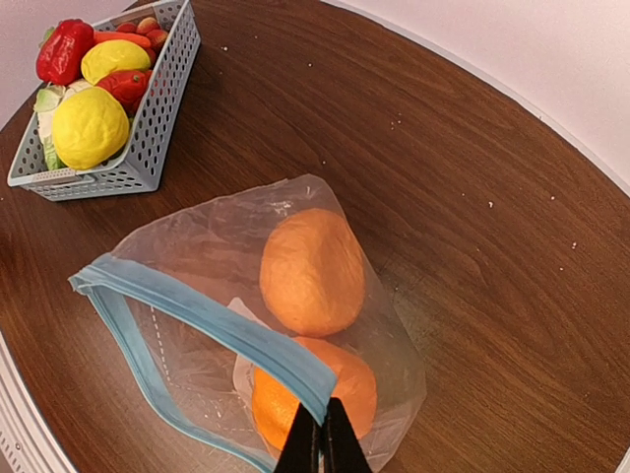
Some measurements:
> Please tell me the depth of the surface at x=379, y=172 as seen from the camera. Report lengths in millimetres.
338
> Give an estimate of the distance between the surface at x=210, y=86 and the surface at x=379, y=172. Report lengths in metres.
0.254
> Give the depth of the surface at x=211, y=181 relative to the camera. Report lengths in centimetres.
34.9
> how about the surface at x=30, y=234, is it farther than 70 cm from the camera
No
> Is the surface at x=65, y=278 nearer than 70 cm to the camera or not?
Yes
